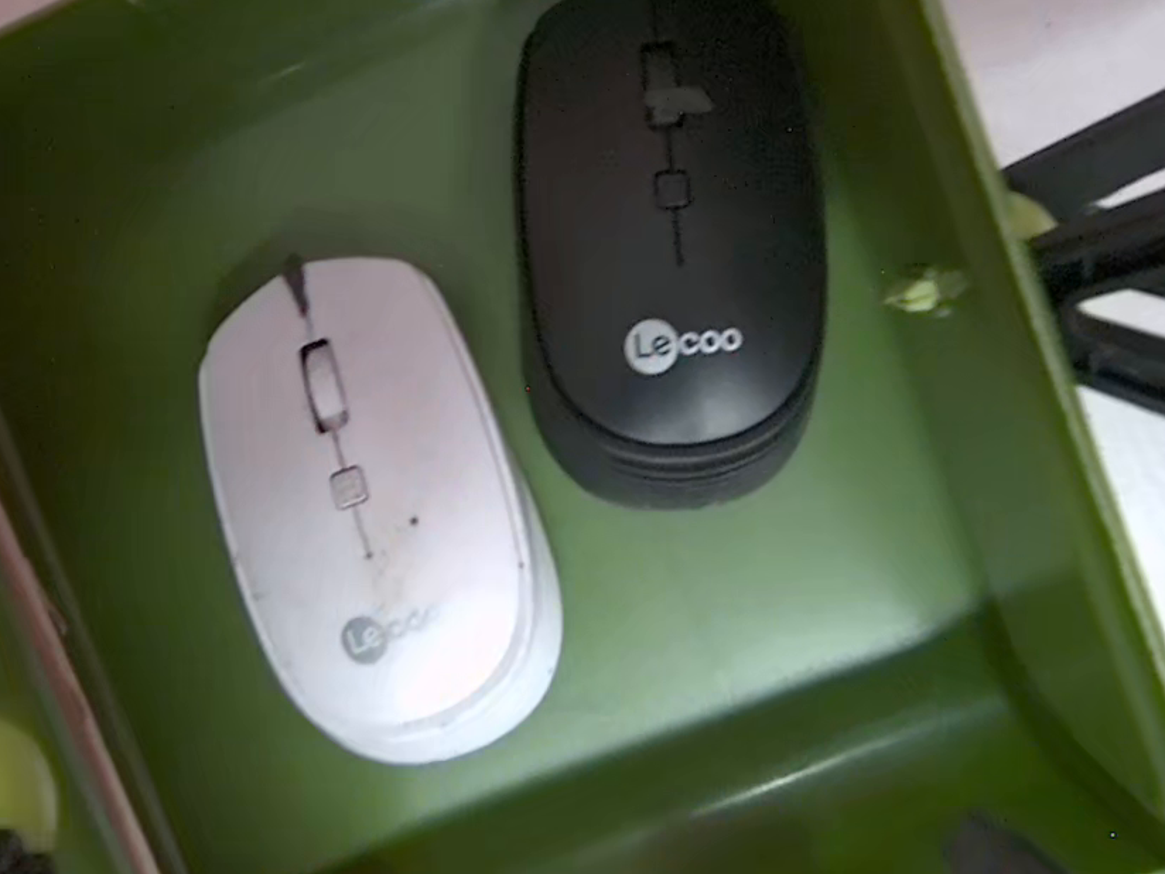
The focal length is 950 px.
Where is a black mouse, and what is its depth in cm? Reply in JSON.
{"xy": [669, 197], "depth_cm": 17.3}
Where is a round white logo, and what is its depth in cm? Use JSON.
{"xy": [659, 344], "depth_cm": 17.4}
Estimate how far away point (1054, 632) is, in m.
0.17
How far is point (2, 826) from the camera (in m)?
0.10
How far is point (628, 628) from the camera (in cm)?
20.7
